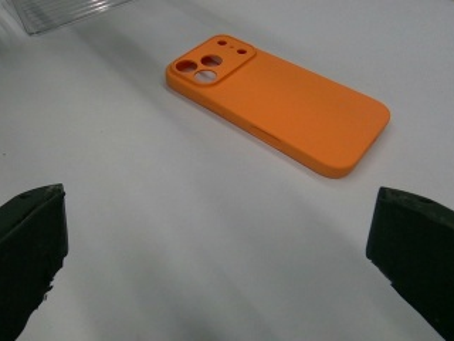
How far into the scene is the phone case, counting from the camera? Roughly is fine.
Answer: Close to 21 centimetres.
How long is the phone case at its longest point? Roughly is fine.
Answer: It's about 15 centimetres long.
